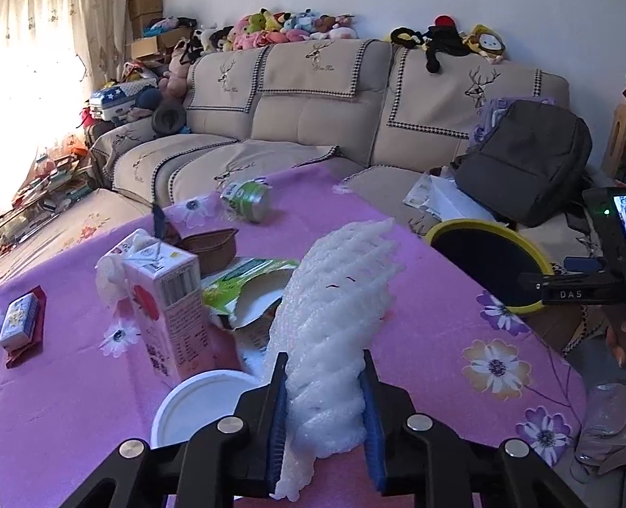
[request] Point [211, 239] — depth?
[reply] 0.335 m
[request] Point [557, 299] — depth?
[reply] 0.232 m
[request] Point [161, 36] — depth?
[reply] 1.827 m
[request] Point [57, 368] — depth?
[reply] 0.266 m
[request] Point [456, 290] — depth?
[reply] 0.351 m
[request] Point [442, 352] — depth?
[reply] 0.283 m
